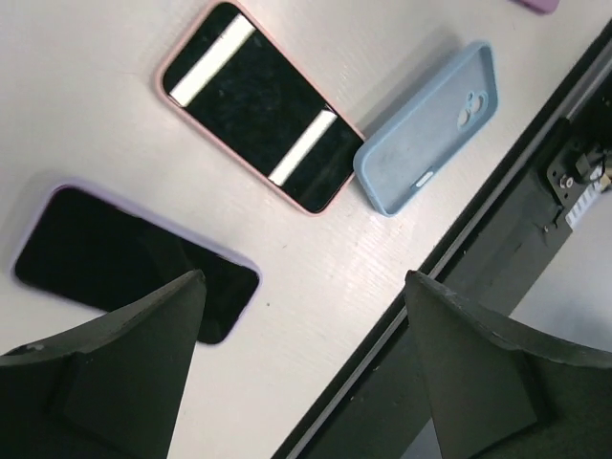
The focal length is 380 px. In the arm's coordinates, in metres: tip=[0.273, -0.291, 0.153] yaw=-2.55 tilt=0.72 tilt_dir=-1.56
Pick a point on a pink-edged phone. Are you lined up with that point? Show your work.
Pink-edged phone: at (230, 81)
Where the gripper would land, going straight down: (222, 207)
Gap right in the image ≈ 0.008 m
Gap up in the image ≈ 0.084 m
Image right, in the arm's axes = (cos(yaw), sin(yaw)) = (cos(-2.55), sin(-2.55)) = (-0.830, -0.558)
Image up, in the arm's axes = (-sin(yaw), cos(yaw)) = (0.558, -0.830)
Move = gap right * image right + gap up * image up = 0.008 * (-0.830, -0.558) + 0.084 * (0.558, -0.830) = (0.040, -0.074) m
Goal = tip + move = (0.273, -0.291) + (0.040, -0.074) = (0.313, -0.365) m
Length of the move = sqrt(0.040^2 + (-0.074)^2) = 0.084 m
Lined up (within 0.02 m)? 0.084 >= 0.02, so no
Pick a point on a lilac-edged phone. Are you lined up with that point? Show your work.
Lilac-edged phone: at (97, 251)
Where the gripper would land, going straight down: (222, 207)
Gap right in the image ≈ -0.083 m
Gap up in the image ≈ -0.018 m
Image right, in the arm's axes = (cos(yaw), sin(yaw)) = (cos(-2.55), sin(-2.55)) = (-0.830, -0.558)
Image up, in the arm's axes = (-sin(yaw), cos(yaw)) = (0.558, -0.830)
Move = gap right * image right + gap up * image up = -0.083 * (-0.830, -0.558) + (-0.018) * (0.558, -0.830) = (0.059, 0.061) m
Goal = tip + move = (0.273, -0.291) + (0.059, 0.061) = (0.332, -0.230) m
Length of the move = sqrt(0.059^2 + 0.061^2) = 0.085 m
Lined up (within 0.02 m)? 0.085 >= 0.02, so no
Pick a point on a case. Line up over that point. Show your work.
Case: at (403, 157)
Where the gripper would land, going straight down: (222, 207)
Gap right in the image ≈ 0.150 m
Gap up in the image ≈ 0.030 m
Image right, in the arm's axes = (cos(yaw), sin(yaw)) = (cos(-2.55), sin(-2.55)) = (-0.830, -0.558)
Image up, in the arm's axes = (-sin(yaw), cos(yaw)) = (0.558, -0.830)
Move = gap right * image right + gap up * image up = 0.150 * (-0.830, -0.558) + 0.030 * (0.558, -0.830) = (-0.108, -0.109) m
Goal = tip + move = (0.273, -0.291) + (-0.108, -0.109) = (0.165, -0.400) m
Length of the move = sqrt((-0.108)^2 + (-0.109)^2) = 0.153 m
Already lined up (within 0.02 m)? 0.153 >= 0.02, so no
